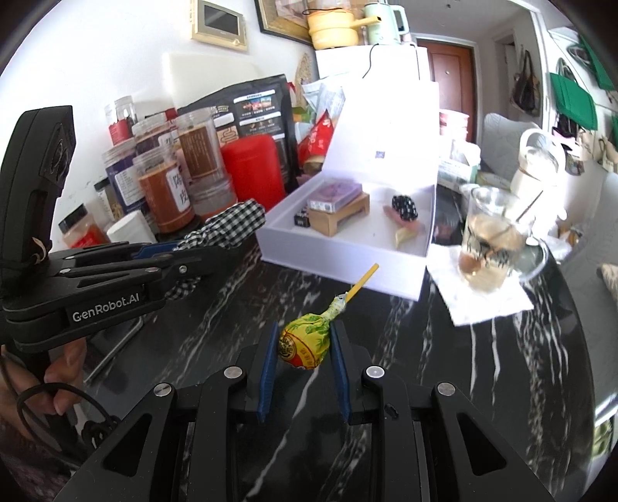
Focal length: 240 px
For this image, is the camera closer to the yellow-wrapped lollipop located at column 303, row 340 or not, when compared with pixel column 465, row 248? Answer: yep
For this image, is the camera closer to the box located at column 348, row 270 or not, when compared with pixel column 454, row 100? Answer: yep
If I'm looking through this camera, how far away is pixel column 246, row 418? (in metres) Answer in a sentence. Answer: The camera sees pixel column 246, row 418 at a depth of 0.061m.
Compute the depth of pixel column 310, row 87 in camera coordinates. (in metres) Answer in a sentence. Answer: Relative to the camera, pixel column 310, row 87 sits at a depth of 0.589m.
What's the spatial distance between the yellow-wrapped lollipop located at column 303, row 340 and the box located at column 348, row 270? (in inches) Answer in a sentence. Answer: Measured in 3D, the distance from the yellow-wrapped lollipop located at column 303, row 340 to the box located at column 348, row 270 is 7.1in.
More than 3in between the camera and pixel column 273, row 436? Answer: yep
